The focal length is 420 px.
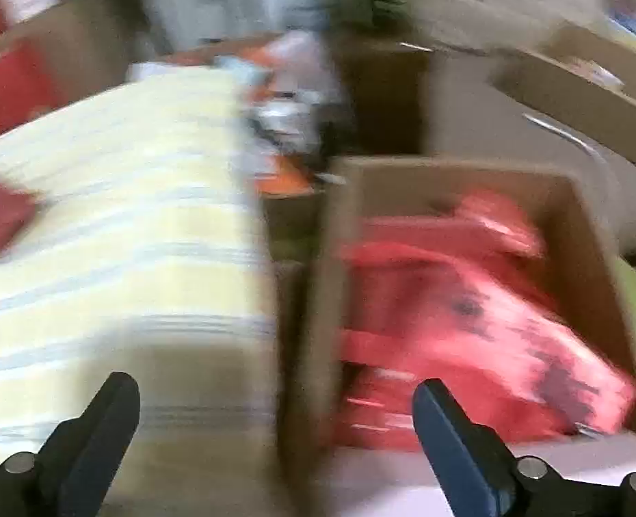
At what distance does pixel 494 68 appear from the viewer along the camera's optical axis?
25.53 inches

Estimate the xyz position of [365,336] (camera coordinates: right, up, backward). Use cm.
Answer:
(2.9, -4.6, -24.8)

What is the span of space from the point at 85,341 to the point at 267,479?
118 millimetres

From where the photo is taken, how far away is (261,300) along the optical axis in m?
0.234

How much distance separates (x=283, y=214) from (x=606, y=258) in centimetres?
39.7

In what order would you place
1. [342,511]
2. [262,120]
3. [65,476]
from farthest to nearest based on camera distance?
[262,120]
[342,511]
[65,476]

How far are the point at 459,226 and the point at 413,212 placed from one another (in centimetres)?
11.5

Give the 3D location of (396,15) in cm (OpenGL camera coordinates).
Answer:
(9.4, 27.4, -41.5)

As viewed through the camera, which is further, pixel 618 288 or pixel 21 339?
pixel 618 288

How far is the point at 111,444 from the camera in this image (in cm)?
8.3

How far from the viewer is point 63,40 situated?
1.959 ft

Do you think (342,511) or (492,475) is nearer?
(492,475)

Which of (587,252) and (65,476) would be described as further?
(587,252)

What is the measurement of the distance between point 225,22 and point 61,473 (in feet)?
3.859

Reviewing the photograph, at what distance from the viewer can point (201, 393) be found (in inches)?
7.08

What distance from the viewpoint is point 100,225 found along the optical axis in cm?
25.0

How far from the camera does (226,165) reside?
0.286 meters

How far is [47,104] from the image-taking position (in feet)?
2.034

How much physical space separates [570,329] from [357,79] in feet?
1.064

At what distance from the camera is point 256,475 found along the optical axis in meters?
0.186

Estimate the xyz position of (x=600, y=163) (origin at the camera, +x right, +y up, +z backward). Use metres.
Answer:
(0.394, 0.130, -0.479)

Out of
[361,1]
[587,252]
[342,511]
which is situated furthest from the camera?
[361,1]

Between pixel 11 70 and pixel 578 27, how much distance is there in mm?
1002
